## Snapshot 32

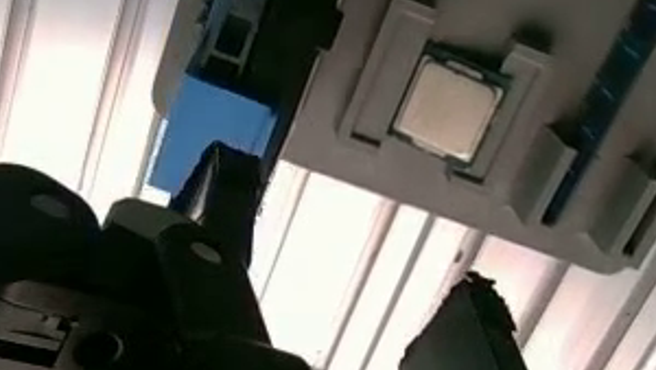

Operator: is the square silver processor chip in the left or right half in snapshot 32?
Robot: right
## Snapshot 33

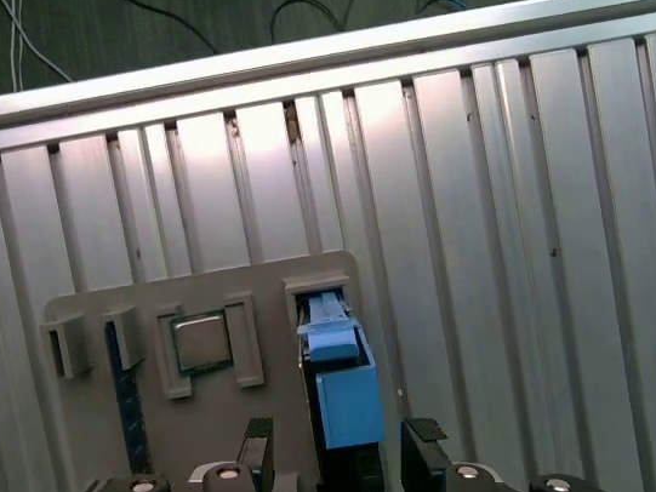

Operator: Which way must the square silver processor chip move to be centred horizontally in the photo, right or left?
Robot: right
